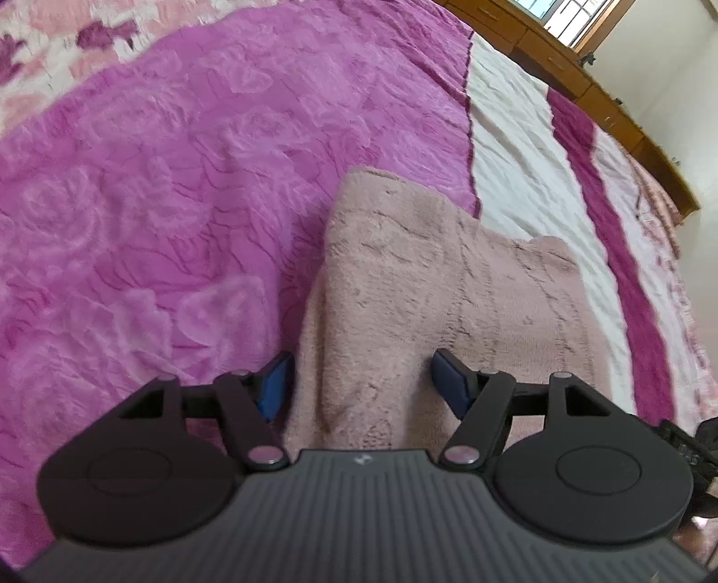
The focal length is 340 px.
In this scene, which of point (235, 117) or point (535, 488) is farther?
point (235, 117)

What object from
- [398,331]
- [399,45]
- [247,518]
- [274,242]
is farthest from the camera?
[399,45]

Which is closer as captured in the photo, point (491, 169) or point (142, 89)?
point (142, 89)

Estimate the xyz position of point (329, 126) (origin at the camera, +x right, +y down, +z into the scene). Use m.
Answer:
(-0.028, -0.154, 0.285)

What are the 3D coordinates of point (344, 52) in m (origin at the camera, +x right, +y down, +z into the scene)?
(-0.024, -0.369, 0.423)

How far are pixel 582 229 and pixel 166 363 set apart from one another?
1.864ft

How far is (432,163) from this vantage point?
1.122 feet

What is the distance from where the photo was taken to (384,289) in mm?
160

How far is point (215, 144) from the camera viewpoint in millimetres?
222

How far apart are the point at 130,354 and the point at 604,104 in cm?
282.7

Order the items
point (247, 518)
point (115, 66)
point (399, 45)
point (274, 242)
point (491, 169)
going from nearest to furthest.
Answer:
point (247, 518) → point (274, 242) → point (115, 66) → point (491, 169) → point (399, 45)

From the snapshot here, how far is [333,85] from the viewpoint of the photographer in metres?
0.340

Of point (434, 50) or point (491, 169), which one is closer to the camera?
point (491, 169)

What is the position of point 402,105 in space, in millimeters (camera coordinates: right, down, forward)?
(58, -247, 396)

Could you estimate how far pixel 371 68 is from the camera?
426 millimetres

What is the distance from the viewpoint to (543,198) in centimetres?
43.7

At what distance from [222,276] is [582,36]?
324.6 cm

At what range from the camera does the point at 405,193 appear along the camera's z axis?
20.0 cm

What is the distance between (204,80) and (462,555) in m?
0.374

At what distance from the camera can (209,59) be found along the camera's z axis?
0.278 metres

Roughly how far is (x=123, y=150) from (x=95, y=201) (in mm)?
53

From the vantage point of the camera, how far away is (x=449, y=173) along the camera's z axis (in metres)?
0.348

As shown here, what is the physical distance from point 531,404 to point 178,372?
0.464 feet
